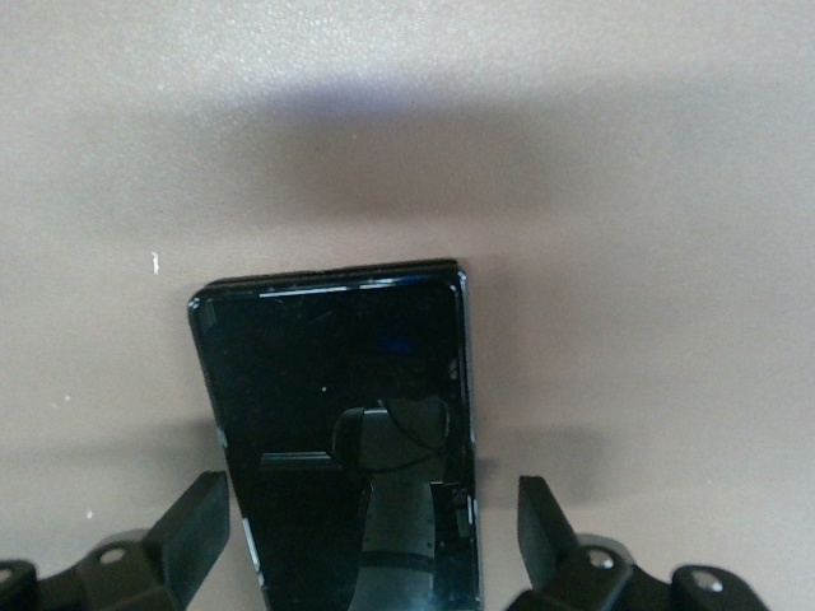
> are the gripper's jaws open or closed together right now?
they're open, with a wide gap between them.
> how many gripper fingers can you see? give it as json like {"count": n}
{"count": 2}
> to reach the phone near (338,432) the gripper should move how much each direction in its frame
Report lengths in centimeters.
0.9 centimetres left, 2.9 centimetres up, 2.6 centimetres back
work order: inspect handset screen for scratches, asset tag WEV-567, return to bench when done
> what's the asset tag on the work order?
the asset tag is WEV-567.
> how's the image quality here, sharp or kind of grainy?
it's a bit grainy and soft.
